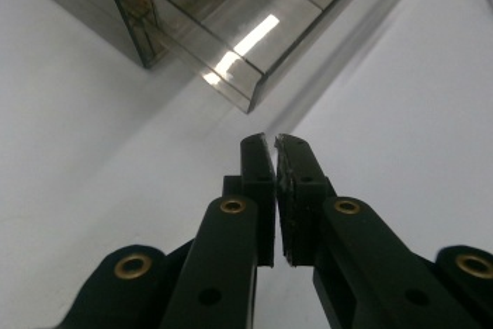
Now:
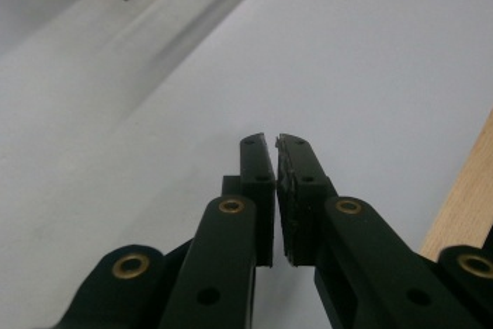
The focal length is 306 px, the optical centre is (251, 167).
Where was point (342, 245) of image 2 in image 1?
on the gripper
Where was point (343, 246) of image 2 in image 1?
on the gripper
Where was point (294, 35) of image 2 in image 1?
[370, 127]
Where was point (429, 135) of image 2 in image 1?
[486, 226]
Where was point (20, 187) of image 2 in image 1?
hidden
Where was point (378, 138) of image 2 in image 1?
[443, 228]
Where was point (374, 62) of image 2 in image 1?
[439, 155]
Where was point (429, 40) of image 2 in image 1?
[486, 134]
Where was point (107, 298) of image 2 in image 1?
on the gripper
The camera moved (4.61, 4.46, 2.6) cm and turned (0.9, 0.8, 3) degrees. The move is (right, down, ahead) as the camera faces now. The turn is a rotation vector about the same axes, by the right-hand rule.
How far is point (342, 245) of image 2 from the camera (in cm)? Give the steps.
Match in image 1: it moves with the camera, so can't triangulate
Estimated depth ≈ 6.6 cm
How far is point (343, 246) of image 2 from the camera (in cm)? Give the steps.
Match in image 1: it moves with the camera, so can't triangulate
Estimated depth ≈ 6.5 cm
